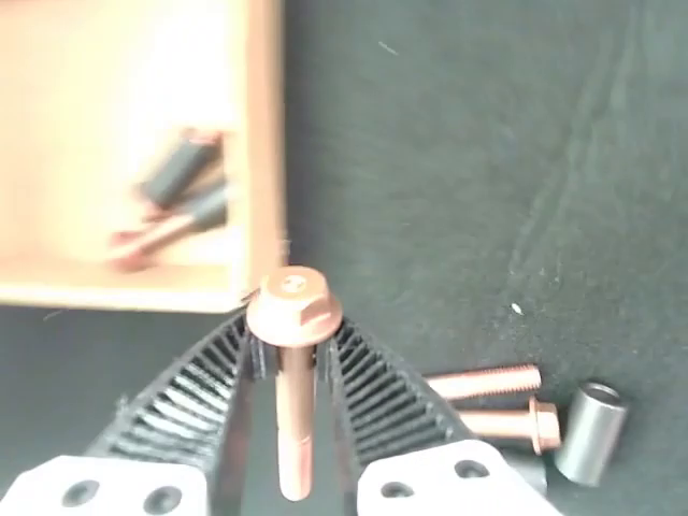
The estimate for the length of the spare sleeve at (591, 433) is 4.1 cm.
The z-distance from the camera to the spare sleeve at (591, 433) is 19.3 cm.
